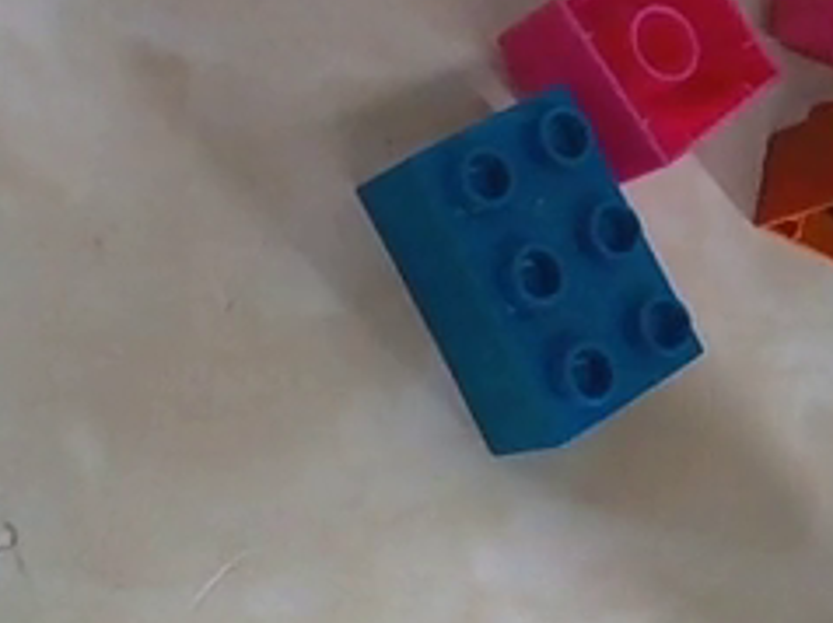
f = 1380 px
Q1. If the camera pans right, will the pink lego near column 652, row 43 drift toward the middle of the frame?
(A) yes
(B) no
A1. A

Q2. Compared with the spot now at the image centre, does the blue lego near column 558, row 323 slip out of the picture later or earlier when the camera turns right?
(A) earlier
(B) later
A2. B

